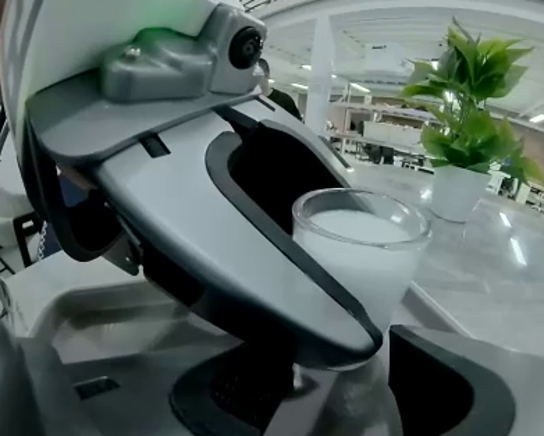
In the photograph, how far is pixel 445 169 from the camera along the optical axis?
0.811 ft

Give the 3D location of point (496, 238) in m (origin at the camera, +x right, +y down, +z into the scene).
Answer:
(0.352, 0.034, 0.211)

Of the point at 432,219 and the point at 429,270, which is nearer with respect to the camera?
the point at 429,270

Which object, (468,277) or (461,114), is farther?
(461,114)

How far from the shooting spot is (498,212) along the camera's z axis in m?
0.313

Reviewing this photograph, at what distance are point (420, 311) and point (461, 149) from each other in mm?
263

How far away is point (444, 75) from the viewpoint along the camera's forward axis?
0.201 m

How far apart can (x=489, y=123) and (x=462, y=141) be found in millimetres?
54

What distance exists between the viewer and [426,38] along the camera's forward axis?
207.6 cm

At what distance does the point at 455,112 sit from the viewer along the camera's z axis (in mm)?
216

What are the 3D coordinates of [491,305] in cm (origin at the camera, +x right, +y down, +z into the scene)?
(19.2, 8.4, 11.3)

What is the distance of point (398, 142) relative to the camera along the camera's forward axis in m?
2.090

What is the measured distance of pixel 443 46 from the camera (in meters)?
2.075

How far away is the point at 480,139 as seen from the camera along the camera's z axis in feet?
0.691

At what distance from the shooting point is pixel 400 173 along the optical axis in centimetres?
63.0

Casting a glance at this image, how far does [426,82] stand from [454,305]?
0.283 metres

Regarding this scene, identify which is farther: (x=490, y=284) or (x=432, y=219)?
(x=432, y=219)

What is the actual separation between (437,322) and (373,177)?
518 millimetres

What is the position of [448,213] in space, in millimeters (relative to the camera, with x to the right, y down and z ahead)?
(296, -8, 273)

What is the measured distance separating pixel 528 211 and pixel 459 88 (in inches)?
21.09

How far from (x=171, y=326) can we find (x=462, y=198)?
0.400 meters
